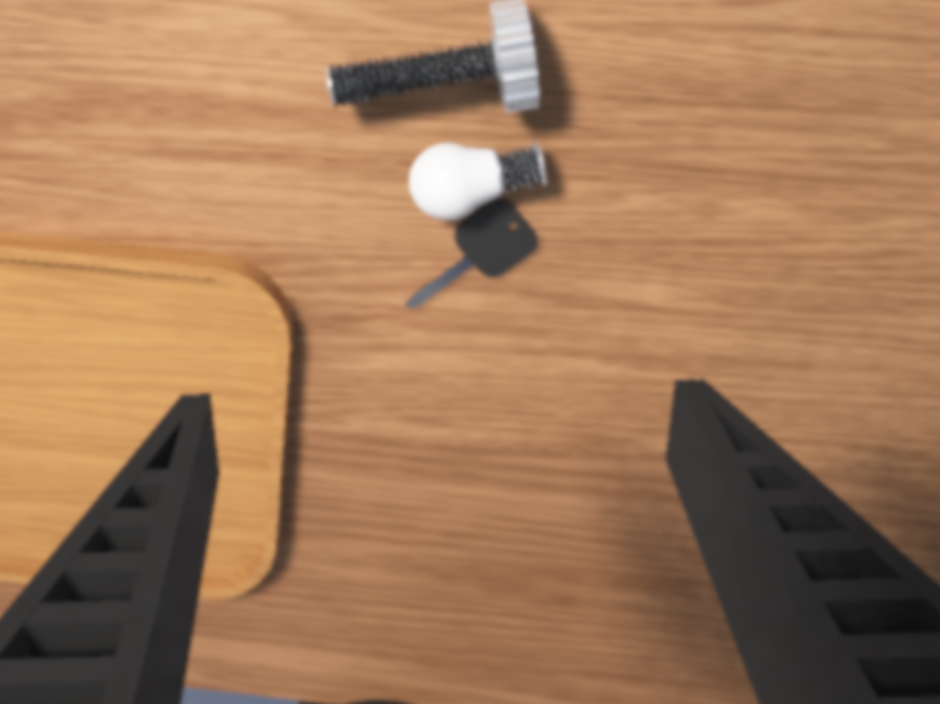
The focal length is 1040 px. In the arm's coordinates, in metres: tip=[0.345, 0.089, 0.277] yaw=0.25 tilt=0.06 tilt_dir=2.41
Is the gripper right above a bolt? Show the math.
Bolt: at (427, 69)
Going straight down, the gripper lands at: (420, 84)
Offset right in the picture ≈ 0.002 m
Offset up in the picture ≈ 0.005 m
Picture right, in the arm's axes = (cos(yaw), sin(yaw)) = (cos(0.25), sin(0.25)) = (0.969, 0.247)
Picture up, in the arm's axes = (-sin(yaw), cos(yaw)) = (-0.247, 0.969)
Move = offset right × picture right + offset up × picture up = 0.002 × (0.969, 0.247) + 0.005 × (-0.247, 0.969) = (0.001, 0.005) m
Goal = tip + move = (0.345, 0.089) + (0.001, 0.005) = (0.346, 0.094) m
Length of the move = √(0.001² + 0.005²) = 0.005 m
Lined up (within 0.02 m)? 0.005 < 0.02, so yes
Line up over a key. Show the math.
Key: at (485, 245)
Going straight down, the gripper lands at: (420, 84)
Offset right in the picture ≈ 0.025 m
Offset up in the picture ≈ -0.070 m
Picture right, in the arm's axes = (cos(yaw), sin(yaw)) = (cos(0.25), sin(0.25)) = (0.969, 0.247)
Picture up, in the arm's axes = (-sin(yaw), cos(yaw)) = (-0.247, 0.969)
Move = offset right × picture right + offset up × picture up = 0.025 × (0.969, 0.247) + (-0.070) × (-0.247, 0.969) = (0.042, -0.062) m
Goal = tip + move = (0.345, 0.089) + (0.042, -0.062) = (0.387, 0.027) m
Length of the move = √(0.042² + (-0.062)²) = 0.075 m
Lined up to begin with (within 0.02 m)? 0.075 ≥ 0.02, so no
